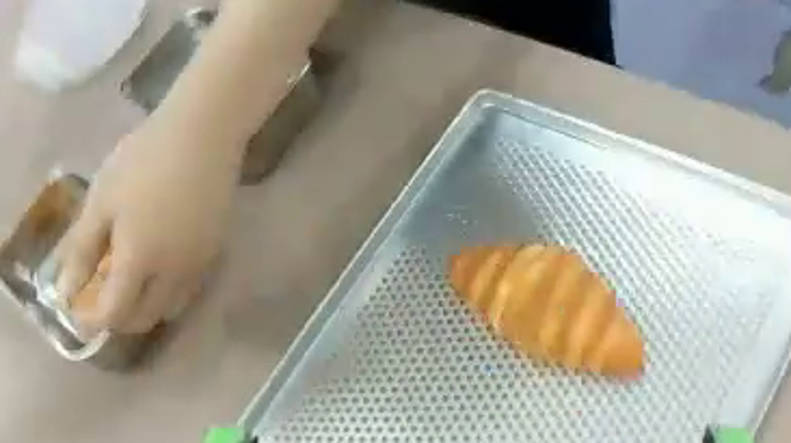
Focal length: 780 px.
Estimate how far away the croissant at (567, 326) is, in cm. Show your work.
Real size ≈ 12.7 cm
Endpoints: (485, 244), (620, 379)
Size in pixels = √((620 − 485)² + (379 − 244)²) = 191 px
Depth = focal length × real size / size in pixels = 780 × 12.7 / 191 = 51.9 cm
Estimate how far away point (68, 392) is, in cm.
58.8
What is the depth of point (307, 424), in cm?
52.6
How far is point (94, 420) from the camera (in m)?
0.57
